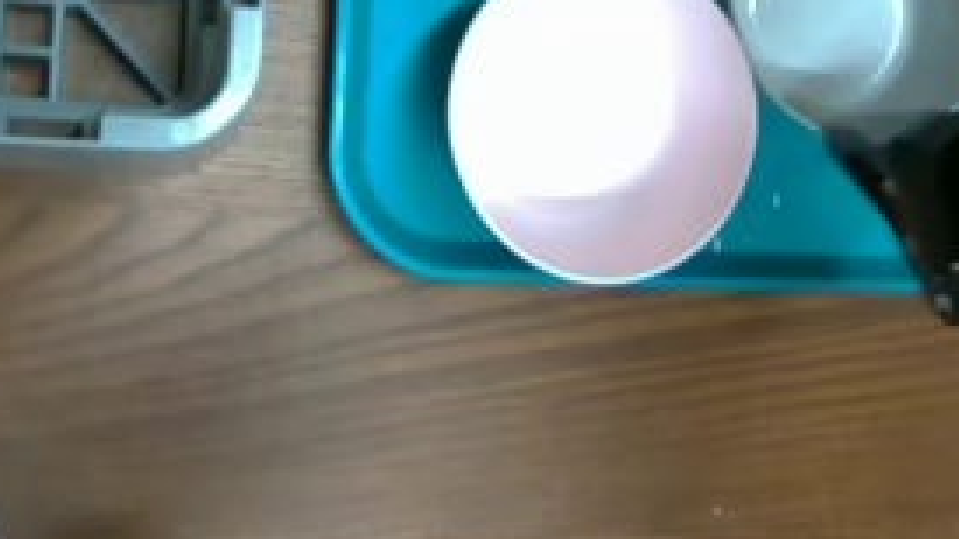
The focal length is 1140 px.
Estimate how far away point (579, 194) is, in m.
0.423
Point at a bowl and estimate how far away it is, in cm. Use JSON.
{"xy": [600, 78], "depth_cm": 43.4}
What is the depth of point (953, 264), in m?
0.314
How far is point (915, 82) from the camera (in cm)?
49.2
